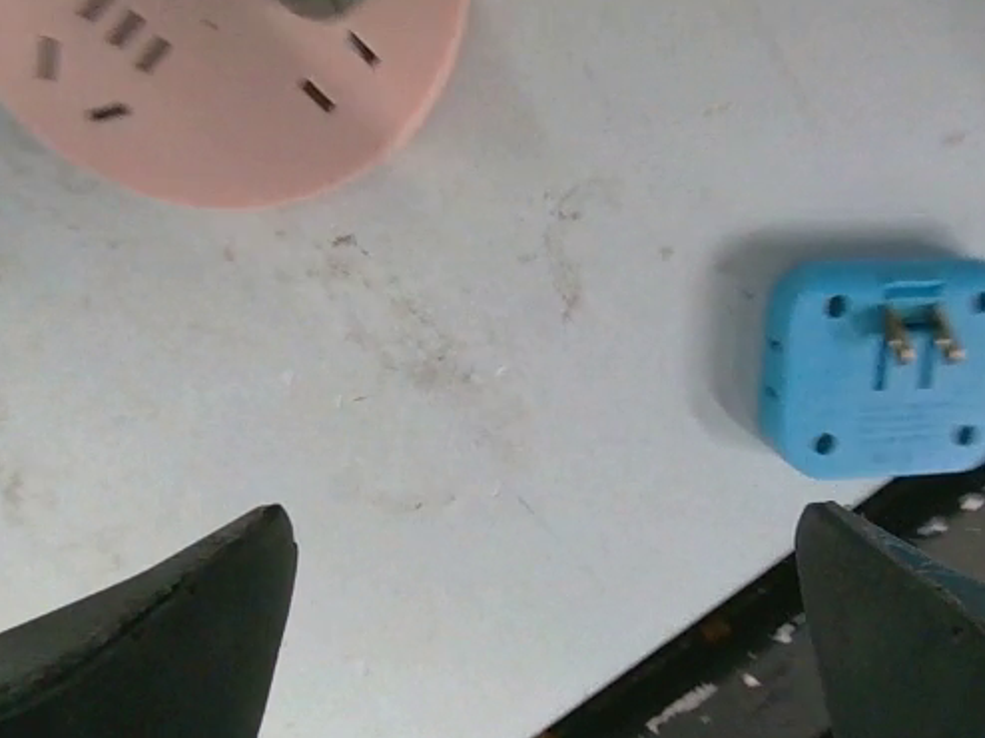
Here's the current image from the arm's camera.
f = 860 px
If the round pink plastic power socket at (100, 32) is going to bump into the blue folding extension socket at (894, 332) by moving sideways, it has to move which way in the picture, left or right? Right
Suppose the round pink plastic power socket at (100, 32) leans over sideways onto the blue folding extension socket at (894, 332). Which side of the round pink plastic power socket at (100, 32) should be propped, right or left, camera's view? Right
